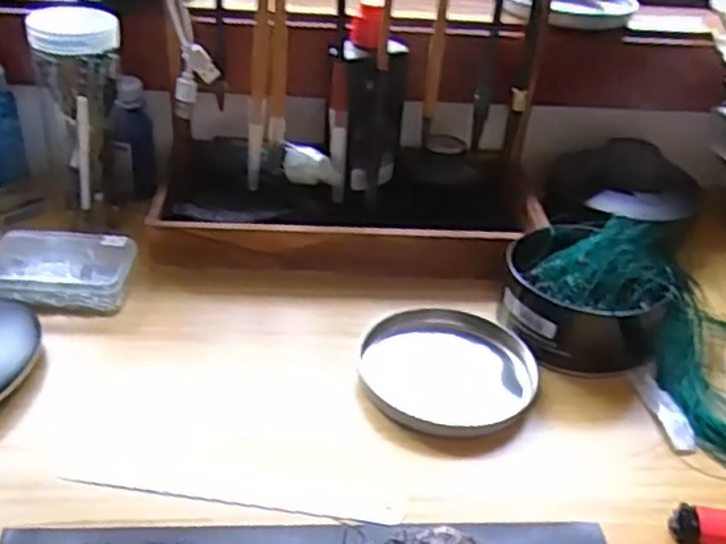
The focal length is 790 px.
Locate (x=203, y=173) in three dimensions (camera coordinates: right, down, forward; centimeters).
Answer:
(-13.4, -8.3, 66.3)

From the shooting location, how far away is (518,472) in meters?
0.444

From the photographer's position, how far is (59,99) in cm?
57.0

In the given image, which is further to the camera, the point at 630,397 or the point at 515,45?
the point at 515,45

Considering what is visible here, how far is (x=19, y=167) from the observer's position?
65.1 centimetres

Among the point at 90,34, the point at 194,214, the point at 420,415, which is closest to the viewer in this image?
the point at 420,415

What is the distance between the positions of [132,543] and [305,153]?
325mm

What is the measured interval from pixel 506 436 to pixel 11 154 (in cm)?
45.1

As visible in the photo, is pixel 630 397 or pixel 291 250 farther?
pixel 291 250

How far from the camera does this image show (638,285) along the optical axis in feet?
1.729

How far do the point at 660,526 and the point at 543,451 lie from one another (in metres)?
0.073

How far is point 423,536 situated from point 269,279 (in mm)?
255

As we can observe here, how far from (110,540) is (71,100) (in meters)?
0.332

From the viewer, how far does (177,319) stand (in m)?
0.556

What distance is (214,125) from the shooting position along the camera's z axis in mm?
654

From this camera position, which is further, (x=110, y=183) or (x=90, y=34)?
(x=110, y=183)

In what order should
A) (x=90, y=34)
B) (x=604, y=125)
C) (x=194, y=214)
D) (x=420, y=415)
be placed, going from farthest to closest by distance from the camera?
(x=604, y=125) → (x=194, y=214) → (x=90, y=34) → (x=420, y=415)

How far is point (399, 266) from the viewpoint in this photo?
591 millimetres

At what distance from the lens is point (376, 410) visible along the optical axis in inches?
19.12

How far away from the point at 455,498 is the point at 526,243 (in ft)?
0.692

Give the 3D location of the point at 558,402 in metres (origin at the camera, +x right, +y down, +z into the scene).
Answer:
(0.121, 0.081, 0.493)

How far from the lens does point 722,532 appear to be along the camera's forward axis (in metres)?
0.410

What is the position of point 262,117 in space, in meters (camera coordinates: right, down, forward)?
(-0.076, -0.117, 0.601)
